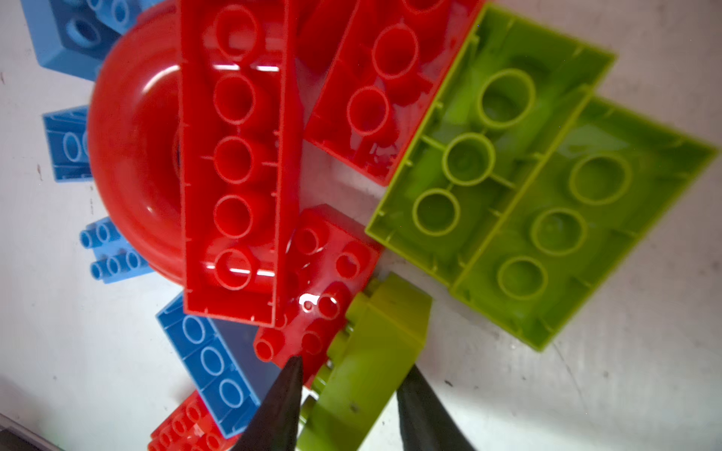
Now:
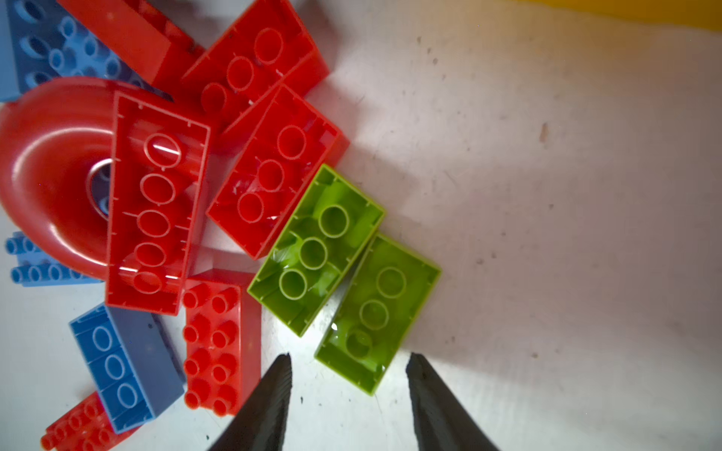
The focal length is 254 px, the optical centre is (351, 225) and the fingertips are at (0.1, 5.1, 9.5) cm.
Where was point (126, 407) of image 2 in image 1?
[231, 407]
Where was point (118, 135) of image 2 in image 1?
[183, 26]
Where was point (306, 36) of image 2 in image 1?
out of view
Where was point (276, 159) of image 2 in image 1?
[401, 22]
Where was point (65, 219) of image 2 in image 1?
[146, 194]
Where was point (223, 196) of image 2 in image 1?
[324, 104]
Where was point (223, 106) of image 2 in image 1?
out of view
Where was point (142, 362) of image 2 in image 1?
[242, 353]
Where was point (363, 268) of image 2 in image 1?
[551, 161]
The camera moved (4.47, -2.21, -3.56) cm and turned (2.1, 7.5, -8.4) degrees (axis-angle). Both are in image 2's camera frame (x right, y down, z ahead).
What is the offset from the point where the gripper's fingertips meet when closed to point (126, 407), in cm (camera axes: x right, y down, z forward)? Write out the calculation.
In image 1: (231, 407)
Lens distortion: small, but non-square pixels can throw off triangulation
Depth ≈ 14.6 cm
Right of the camera ≈ -13.0 cm
Down from the camera ≈ 9.8 cm
From the fingertips = (right, down, depth) - fingertips = (-13.0, 9.8, 14.6) - (0.1, 5.1, 9.5) = (-13.1, 4.7, 5.1) cm
Between the fingers? no
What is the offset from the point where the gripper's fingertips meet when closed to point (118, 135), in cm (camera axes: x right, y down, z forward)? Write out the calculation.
In image 1: (183, 26)
Lens distortion: small
Without the rotation = (183, 26) rotated by (-2.1, -7.5, 8.4) degrees = (171, -3)
Shift in y = -3 - 135 = -138 px
Pixels from centre = -3 - 225 = -228 px
Depth = (focal length · move down - pixels from centre · move ahead) / shift = (254 · (-2.21) - (-228) · (-3.56)) / (-138) = (-561.34 - 811.68) / (-138) = -1373.02 / (-138) = 9.9 cm
Right of the camera ≈ -9.1 cm
Down from the camera ≈ -3.3 cm
From the fingertips = (right, down, depth) - fingertips = (-9.1, -3.3, 9.9) - (0.1, 5.1, 9.5) = (-9.2, -8.4, 0.4) cm
Between the fingers? no
